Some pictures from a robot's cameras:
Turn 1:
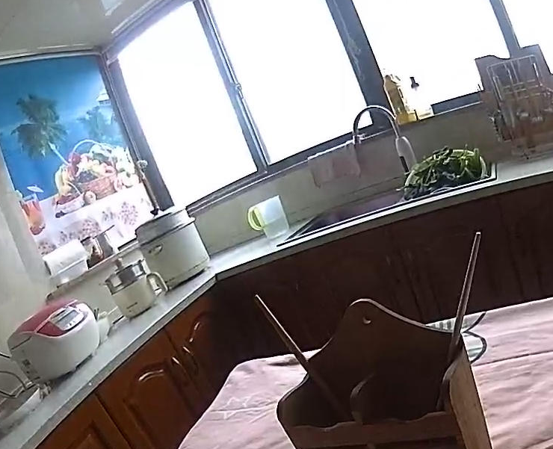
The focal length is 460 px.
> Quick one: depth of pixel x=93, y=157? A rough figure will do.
235cm.
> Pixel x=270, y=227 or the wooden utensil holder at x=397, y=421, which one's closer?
The wooden utensil holder at x=397, y=421.
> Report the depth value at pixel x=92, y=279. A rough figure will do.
191cm.
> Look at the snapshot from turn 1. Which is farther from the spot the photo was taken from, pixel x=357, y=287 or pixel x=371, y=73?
Pixel x=371, y=73.
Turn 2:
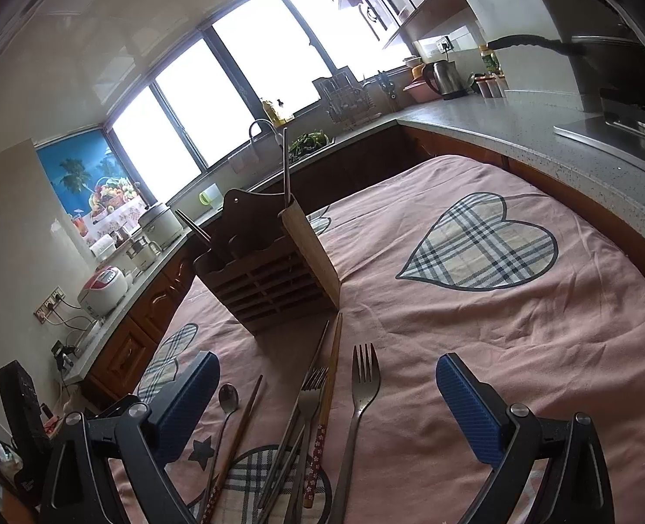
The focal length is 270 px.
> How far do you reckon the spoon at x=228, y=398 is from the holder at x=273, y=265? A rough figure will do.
17cm.
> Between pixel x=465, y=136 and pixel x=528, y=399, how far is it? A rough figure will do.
58cm.
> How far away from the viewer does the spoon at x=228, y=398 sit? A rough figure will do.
27cm.
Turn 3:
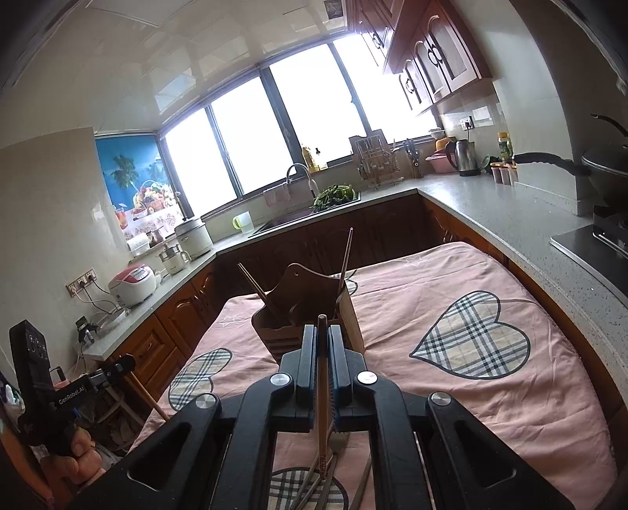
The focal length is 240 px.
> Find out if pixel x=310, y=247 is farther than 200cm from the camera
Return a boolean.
False
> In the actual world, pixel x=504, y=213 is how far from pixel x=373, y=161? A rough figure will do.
118cm.
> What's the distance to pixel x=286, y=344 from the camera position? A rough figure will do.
36cm.
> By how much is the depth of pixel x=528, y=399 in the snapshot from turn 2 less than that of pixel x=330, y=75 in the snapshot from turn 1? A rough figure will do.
204cm.
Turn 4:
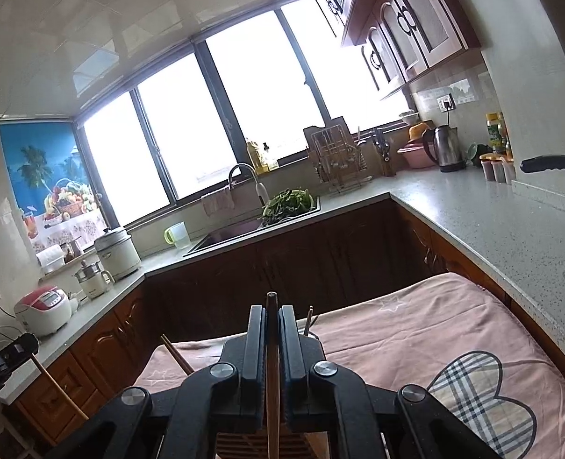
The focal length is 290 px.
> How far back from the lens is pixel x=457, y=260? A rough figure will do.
66cm.
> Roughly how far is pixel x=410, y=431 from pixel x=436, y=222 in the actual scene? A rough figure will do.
81cm.
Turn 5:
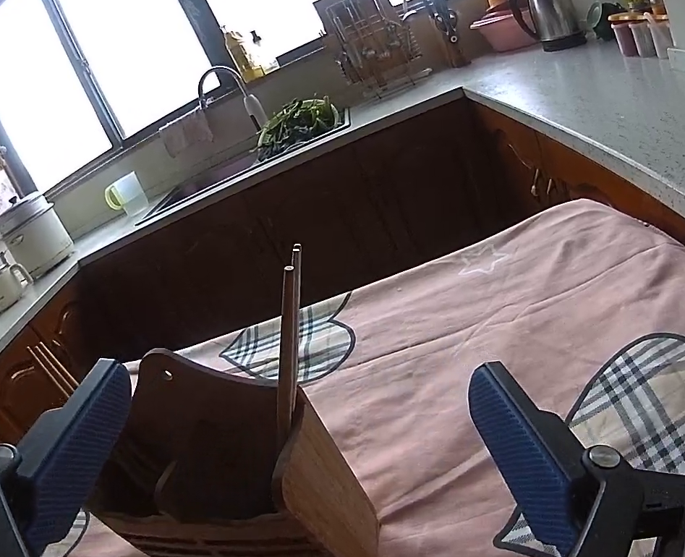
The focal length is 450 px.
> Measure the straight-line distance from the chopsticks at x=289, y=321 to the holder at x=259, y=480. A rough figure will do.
10cm.
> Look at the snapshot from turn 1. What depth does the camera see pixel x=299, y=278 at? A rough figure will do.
161cm.
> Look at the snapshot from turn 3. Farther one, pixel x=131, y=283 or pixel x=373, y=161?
Pixel x=373, y=161.
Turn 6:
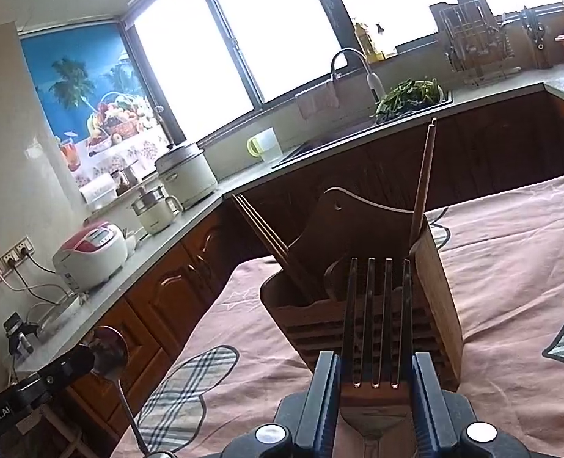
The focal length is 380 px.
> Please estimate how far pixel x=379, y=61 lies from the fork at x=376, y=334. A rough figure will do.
182cm.
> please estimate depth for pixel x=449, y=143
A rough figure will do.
123cm.
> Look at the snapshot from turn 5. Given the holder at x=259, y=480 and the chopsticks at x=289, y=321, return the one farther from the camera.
The holder.
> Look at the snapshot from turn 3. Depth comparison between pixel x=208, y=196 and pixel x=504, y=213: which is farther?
Pixel x=208, y=196.
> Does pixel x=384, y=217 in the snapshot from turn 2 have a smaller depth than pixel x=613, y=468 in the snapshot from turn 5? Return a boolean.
False
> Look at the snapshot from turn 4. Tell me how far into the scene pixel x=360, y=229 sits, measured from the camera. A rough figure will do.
133cm.
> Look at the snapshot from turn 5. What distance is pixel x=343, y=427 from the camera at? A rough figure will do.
38cm.
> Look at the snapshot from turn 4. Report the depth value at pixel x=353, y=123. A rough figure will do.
189cm.
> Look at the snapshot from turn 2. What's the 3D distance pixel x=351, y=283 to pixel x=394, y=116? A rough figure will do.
122cm.
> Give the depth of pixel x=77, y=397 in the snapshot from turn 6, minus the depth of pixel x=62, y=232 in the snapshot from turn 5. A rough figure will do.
-62cm.
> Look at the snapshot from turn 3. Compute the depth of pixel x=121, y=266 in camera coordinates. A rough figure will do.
132cm.
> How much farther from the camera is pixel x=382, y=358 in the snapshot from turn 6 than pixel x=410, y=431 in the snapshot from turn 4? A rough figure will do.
7cm.
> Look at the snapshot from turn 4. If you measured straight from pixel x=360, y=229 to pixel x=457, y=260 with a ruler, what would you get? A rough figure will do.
68cm.
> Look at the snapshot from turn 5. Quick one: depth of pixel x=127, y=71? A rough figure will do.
178cm.
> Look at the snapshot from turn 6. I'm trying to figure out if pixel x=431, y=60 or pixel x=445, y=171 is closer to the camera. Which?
Pixel x=445, y=171.
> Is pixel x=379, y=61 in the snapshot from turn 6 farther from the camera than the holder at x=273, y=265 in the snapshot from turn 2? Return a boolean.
True
